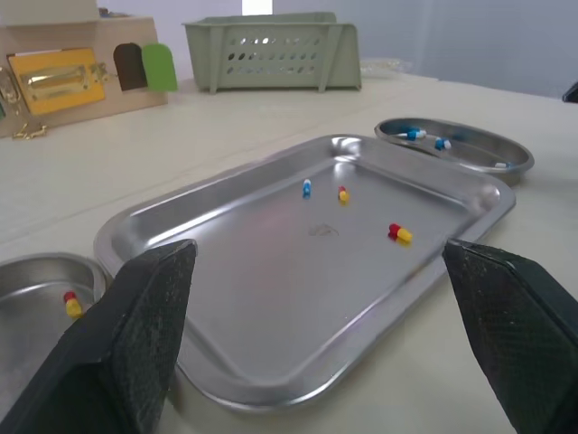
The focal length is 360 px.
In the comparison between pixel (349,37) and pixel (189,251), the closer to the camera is pixel (189,251).
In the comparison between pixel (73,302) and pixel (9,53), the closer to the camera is pixel (73,302).
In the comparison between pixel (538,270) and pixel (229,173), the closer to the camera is pixel (538,270).
